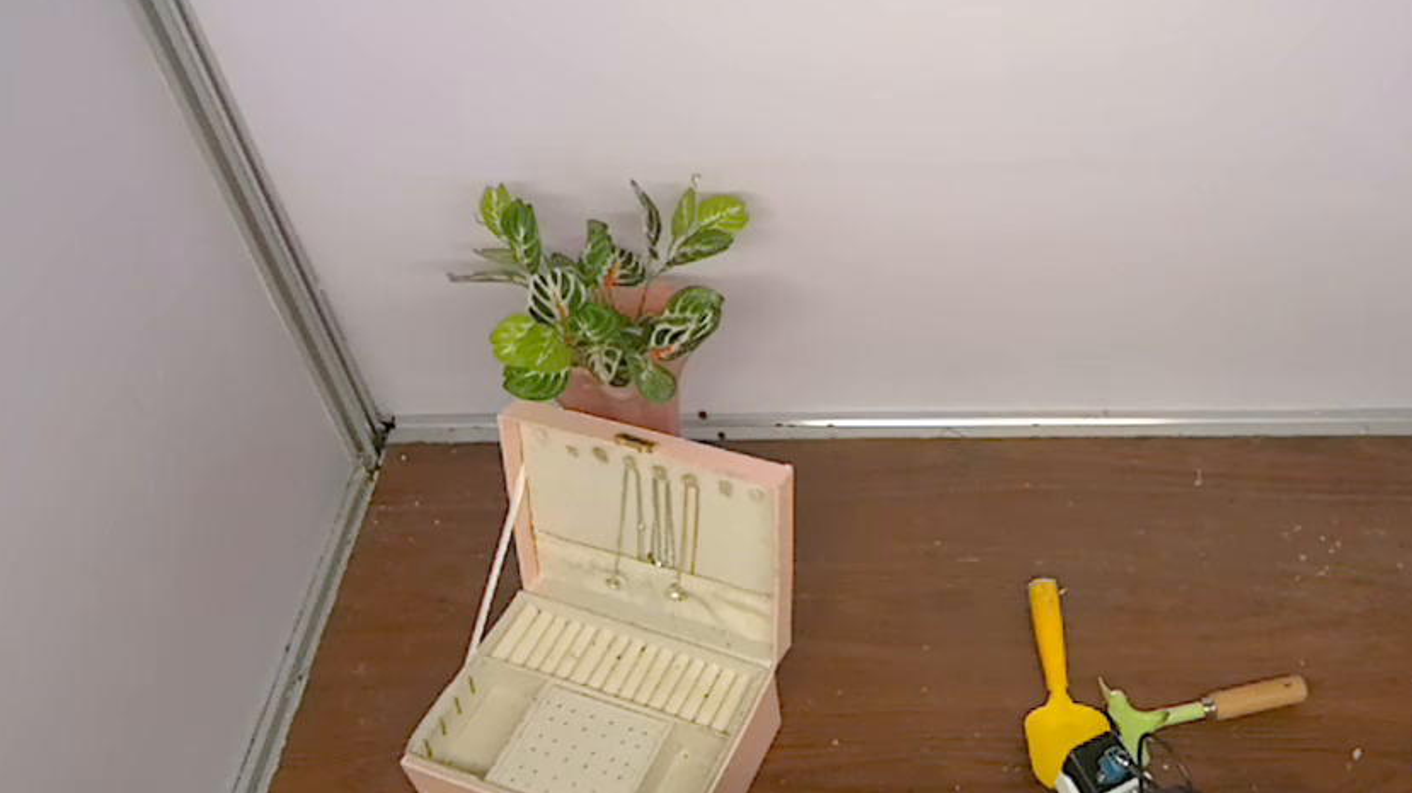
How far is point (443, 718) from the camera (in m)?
0.94
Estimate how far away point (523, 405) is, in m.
0.93
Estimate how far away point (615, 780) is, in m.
0.91
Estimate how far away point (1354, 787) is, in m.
0.98
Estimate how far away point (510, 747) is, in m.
0.93
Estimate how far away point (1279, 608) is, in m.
1.10
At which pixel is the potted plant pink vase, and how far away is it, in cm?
(603, 332), 90.6 cm
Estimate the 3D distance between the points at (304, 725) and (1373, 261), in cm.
101.8
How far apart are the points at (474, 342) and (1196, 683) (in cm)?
63.3
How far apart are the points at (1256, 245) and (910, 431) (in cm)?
36.8
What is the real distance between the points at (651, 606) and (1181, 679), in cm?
44.6
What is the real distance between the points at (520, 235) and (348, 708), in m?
0.43
